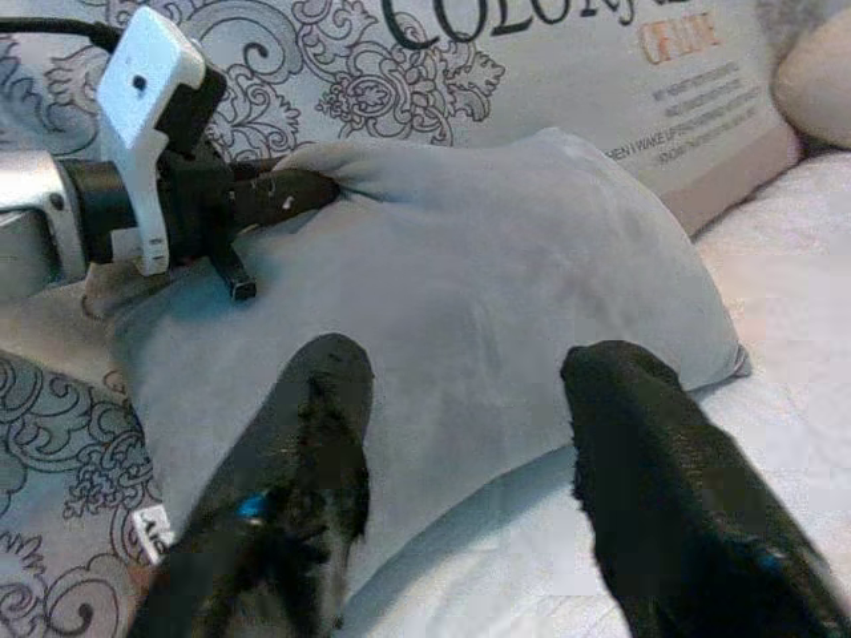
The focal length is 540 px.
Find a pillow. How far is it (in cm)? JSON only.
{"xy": [468, 265], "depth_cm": 28.9}
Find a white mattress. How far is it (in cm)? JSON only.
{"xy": [503, 568], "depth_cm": 28.8}
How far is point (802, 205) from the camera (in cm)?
66.6
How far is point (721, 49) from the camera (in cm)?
65.6
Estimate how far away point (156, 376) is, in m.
0.280
